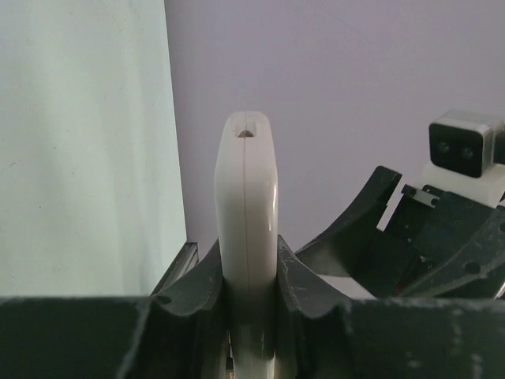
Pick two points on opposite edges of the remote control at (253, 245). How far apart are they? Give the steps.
Real span ≈ 1.6 cm
Edges: (219, 245), (276, 245)
Span in pixels = 276 − 219 = 57 px
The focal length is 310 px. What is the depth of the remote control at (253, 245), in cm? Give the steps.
Distance = focal length × real span ÷ span in pixels = 310 × 1.6 ÷ 57 = 8.7 cm
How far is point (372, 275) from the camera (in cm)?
25.6
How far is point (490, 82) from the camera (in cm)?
66.6
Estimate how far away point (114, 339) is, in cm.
3.3
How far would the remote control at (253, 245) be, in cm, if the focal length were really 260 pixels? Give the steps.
Distance = focal length × real span ÷ span in pixels = 260 × 1.6 ÷ 57 = 7.3 cm
